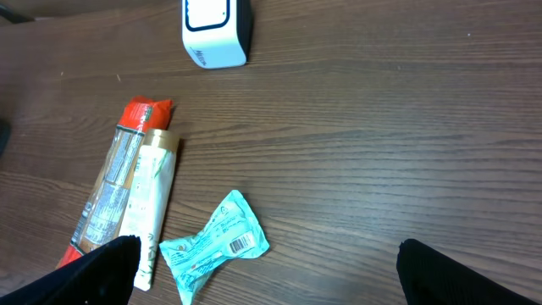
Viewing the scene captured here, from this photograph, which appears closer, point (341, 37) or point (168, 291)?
point (168, 291)

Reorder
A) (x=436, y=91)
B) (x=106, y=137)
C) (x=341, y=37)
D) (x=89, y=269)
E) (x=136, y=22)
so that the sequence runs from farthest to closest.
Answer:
(x=136, y=22)
(x=106, y=137)
(x=341, y=37)
(x=436, y=91)
(x=89, y=269)

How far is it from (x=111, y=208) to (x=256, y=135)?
0.748 ft

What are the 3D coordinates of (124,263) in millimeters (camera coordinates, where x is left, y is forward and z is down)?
(46, 86, 36)

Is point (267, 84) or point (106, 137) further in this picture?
point (106, 137)

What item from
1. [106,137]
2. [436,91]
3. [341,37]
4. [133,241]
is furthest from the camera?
[106,137]

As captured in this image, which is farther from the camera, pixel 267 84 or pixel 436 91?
pixel 267 84

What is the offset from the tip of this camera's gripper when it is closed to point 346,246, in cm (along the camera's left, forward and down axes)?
(-8.7, 21.0, 7.2)

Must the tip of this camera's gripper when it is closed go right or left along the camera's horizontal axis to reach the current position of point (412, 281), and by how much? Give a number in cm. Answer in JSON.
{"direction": "right", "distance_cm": 4.5}

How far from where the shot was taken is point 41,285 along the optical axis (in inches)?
2.38

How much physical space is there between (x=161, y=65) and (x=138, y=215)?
267mm

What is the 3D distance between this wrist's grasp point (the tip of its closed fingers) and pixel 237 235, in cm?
23.4

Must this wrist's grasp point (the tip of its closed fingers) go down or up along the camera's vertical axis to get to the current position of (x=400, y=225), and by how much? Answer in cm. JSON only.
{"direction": "down", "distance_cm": 4.5}

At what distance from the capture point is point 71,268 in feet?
0.22

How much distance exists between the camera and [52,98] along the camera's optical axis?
569 millimetres

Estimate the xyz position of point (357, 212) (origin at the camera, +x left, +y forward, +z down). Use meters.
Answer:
(-0.101, 0.311, 0.069)

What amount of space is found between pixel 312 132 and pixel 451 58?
18.8 cm

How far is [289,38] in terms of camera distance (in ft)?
1.36

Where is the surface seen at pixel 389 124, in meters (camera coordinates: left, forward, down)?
(-0.145, 0.328, -0.031)

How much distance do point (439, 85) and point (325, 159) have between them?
0.524ft

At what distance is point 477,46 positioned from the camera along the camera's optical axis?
1.056ft

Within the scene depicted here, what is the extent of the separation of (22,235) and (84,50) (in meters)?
0.38

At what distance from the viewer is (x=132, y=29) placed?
549mm

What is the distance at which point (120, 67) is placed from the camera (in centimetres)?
52.5

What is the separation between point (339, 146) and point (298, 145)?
52 millimetres

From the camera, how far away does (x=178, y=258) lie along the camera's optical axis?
32.6 centimetres

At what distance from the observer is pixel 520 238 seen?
25.8 centimetres
